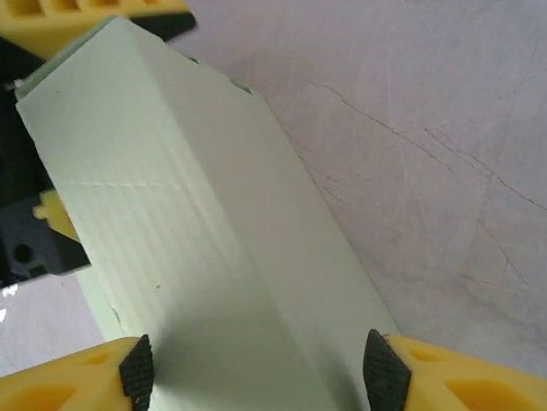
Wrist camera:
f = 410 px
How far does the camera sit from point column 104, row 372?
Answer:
approximately 7.1 centimetres
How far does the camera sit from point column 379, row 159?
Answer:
approximately 17.0 centimetres
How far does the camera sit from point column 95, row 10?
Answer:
approximately 12.5 centimetres
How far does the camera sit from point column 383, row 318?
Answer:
approximately 16.0 centimetres
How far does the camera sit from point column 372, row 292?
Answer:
approximately 16.8 centimetres
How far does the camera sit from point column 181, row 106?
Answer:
approximately 10.3 centimetres
